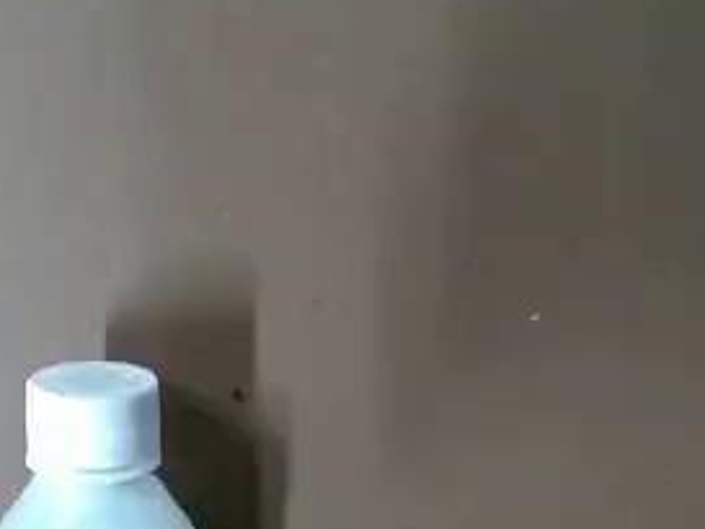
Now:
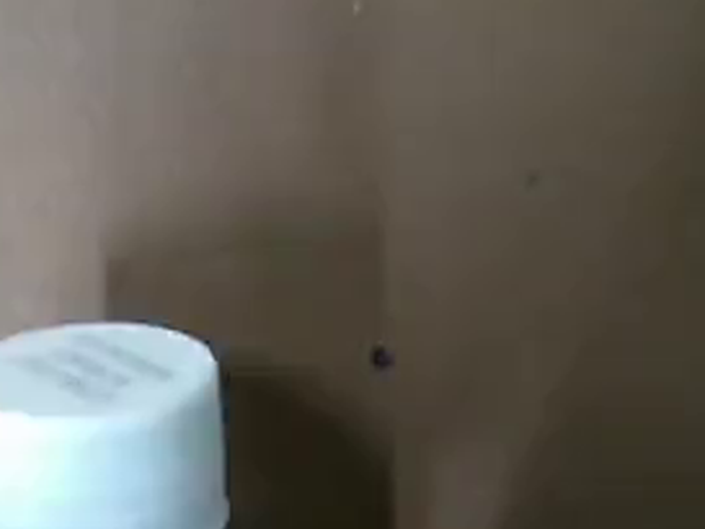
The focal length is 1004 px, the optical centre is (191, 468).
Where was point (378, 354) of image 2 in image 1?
[237, 393]
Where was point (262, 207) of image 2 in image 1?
[177, 313]
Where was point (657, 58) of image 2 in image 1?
[375, 255]
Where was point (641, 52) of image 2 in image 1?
[367, 252]
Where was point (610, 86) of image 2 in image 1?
[353, 266]
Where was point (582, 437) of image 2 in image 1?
[349, 451]
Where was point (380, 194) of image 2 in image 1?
[239, 311]
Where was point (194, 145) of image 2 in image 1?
[144, 279]
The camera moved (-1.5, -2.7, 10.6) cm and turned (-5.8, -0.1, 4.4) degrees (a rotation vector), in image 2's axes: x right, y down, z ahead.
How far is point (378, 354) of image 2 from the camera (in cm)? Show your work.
Same point in image 1: (237, 393)
Lens distortion: small
With the camera's turn undone = (237, 393) rotated by (5.8, 0.1, -4.4) degrees = (229, 286)
Shift in x = 229 - 378 = -149 px
Pixels from centre = 229 - 191 = 38 px
Depth = (focal length · move right - pixels from centre · move ahead) / shift = (1004 · (-1.5) - 38 · 10.6) / (-149) = (-1506 - 402.8) / (-149) = -1908.8 / (-149) = 12.8 cm
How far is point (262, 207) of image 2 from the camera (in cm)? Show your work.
Same point in image 1: (177, 313)
Lens distortion: small
With the camera's turn undone = (177, 313) rotated by (5.8, 0.1, -4.4) degrees = (162, 209)
Shift in x = 162 - 262 = -100 px
Pixels from centre = 162 - 191 = -29 px
Depth = (focal length · move right - pixels from centre · move ahead) / shift = (1004 · (-1.5) - (-29) · 10.6) / (-100) = (-1506 - (-307.4)) / (-100) = -1198.6 / (-100) = 12.0 cm
